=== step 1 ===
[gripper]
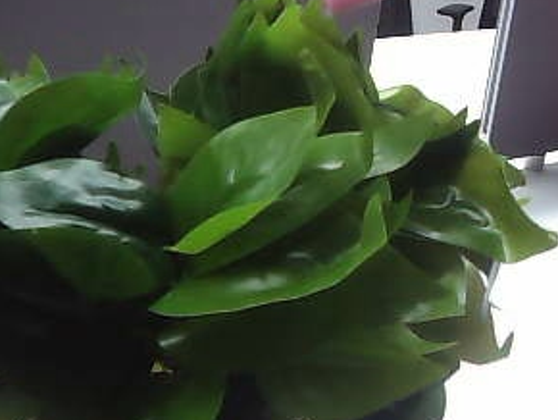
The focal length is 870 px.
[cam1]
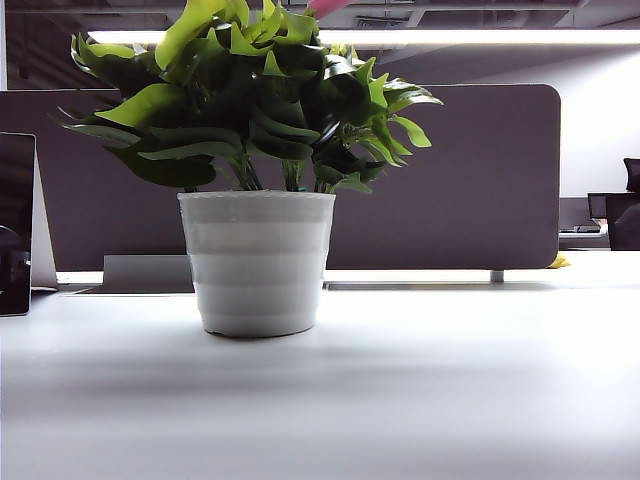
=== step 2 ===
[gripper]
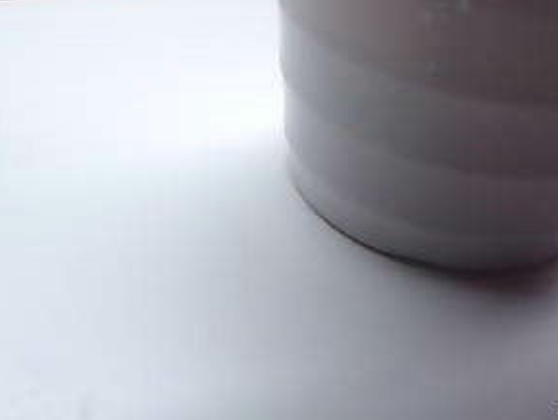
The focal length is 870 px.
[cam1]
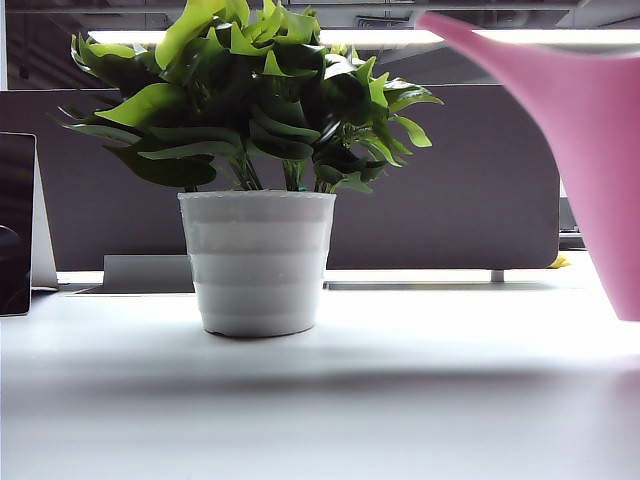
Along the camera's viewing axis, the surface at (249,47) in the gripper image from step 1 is 28.3 centimeters out.
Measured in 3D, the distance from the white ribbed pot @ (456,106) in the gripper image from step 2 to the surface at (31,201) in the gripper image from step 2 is 15.6 centimeters.
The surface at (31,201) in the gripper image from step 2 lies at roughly 31.8 centimeters from the camera.
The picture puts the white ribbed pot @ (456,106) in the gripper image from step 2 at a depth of 26.0 centimeters.
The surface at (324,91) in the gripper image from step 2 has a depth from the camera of 28.6 centimeters.
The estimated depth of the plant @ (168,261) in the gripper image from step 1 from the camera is 24.7 centimeters.
